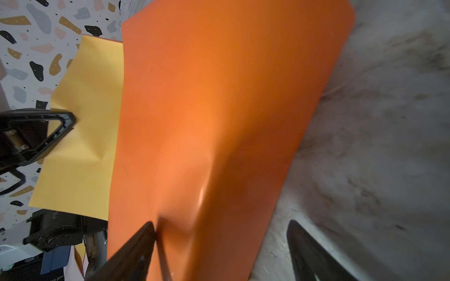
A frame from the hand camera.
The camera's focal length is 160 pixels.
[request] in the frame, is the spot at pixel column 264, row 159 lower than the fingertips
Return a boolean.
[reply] False.
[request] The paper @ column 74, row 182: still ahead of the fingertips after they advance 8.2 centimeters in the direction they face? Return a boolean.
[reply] True
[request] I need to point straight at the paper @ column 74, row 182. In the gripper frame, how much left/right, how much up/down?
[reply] Left by 0.210 meters, then down by 0.061 meters.
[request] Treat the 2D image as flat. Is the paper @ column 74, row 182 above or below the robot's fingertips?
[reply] Above.
